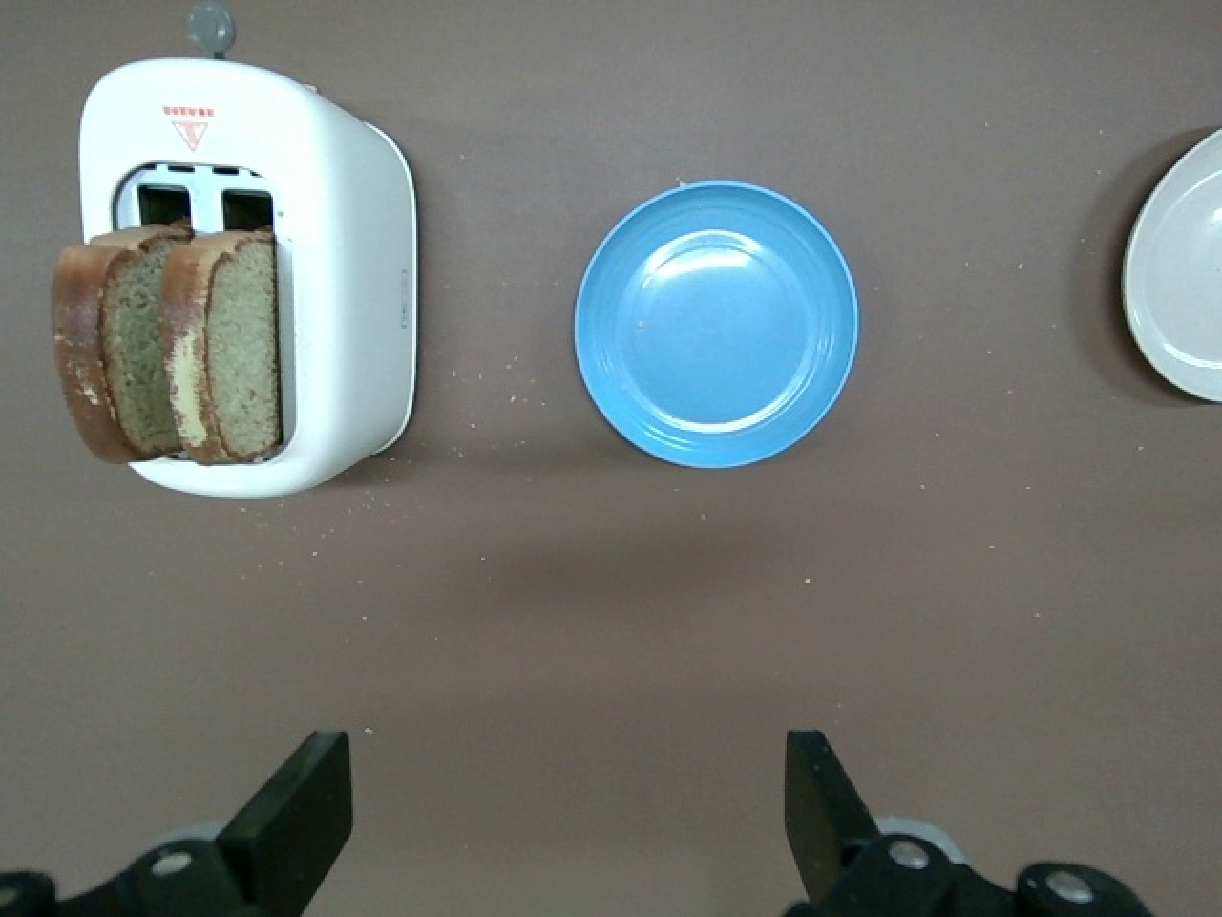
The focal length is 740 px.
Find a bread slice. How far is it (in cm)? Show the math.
Position in the image: (107, 277)
Edges: (112, 461), (122, 230)
Size in the image = sqrt((122 - 112)**2 + (461 - 230)**2) = 231 px
Actual size ~ 10.5 cm
Depth = focal length * actual size / size in the image = 740 * 10.5 / 231 = 33.6 cm
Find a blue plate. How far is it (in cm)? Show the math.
Position in the image: (718, 297)
Edges: (615, 426), (817, 223)
Size in the image = sqrt((817 - 615)**2 + (426 - 223)**2) = 286 px
Actual size ~ 19.5 cm
Depth = focal length * actual size / size in the image = 740 * 19.5 / 286 = 50.5 cm
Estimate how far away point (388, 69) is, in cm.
49.8
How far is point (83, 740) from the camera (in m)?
0.610
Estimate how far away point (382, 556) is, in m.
0.576
